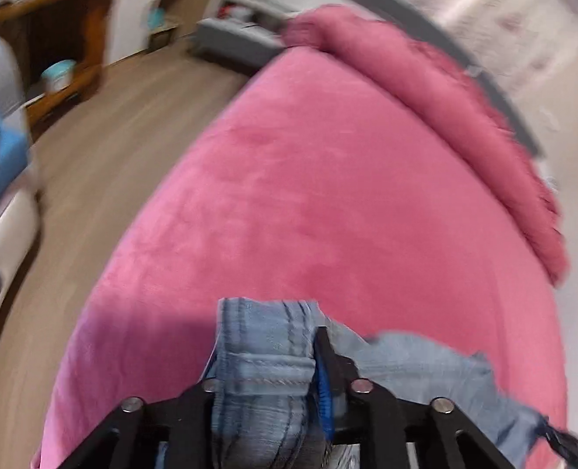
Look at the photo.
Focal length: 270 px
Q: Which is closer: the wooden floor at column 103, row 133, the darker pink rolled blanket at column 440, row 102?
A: darker pink rolled blanket
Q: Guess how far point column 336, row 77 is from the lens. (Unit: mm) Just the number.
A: 556
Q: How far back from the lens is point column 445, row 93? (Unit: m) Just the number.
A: 0.620
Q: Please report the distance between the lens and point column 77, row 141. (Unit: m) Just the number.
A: 0.677
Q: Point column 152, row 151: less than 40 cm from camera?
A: nope
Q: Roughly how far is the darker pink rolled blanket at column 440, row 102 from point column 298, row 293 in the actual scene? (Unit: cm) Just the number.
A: 73.6
